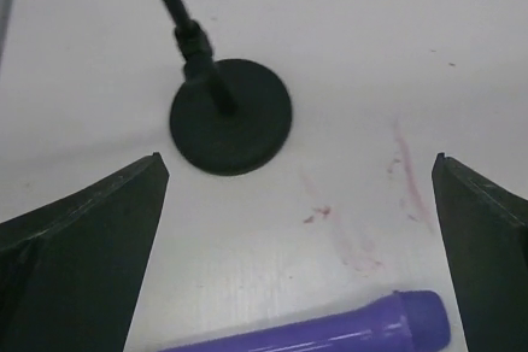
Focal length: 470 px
Prompt: To push the purple microphone toward the gripper, which side of it should your hand go on, left or right, as seen from the camera? Format: JSON
Response: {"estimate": "right"}

Prompt: Is the purple microphone most distant from the left or right edge of the photo? Format: JSON
Response: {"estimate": "left"}

